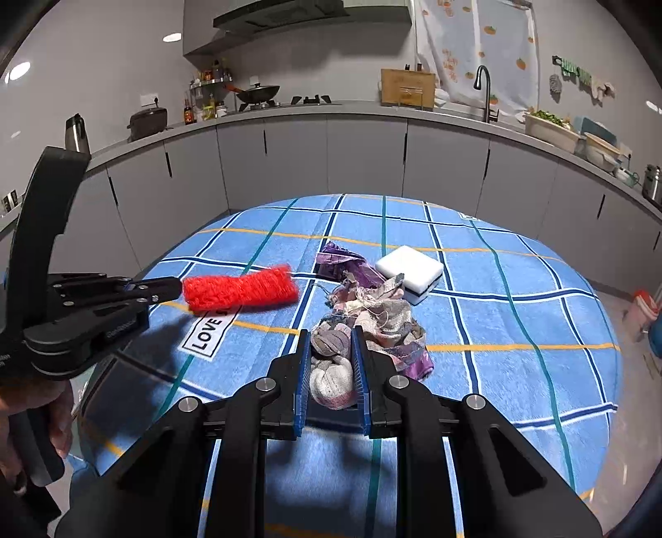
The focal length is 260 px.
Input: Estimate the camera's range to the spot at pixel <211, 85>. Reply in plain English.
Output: The spot at pixel <211, 85> sits 5 ft from the camera.
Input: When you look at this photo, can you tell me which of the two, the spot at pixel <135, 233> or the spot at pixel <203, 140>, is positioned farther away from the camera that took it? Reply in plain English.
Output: Between the spot at pixel <135, 233> and the spot at pixel <203, 140>, the more distant from the lens is the spot at pixel <203, 140>.
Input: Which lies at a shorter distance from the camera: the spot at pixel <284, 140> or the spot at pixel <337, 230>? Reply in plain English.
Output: Of the spot at pixel <337, 230> and the spot at pixel <284, 140>, the one nearer the lens is the spot at pixel <337, 230>.
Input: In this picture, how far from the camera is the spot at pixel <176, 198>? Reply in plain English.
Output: The spot at pixel <176, 198> has a depth from the camera of 4 ft.
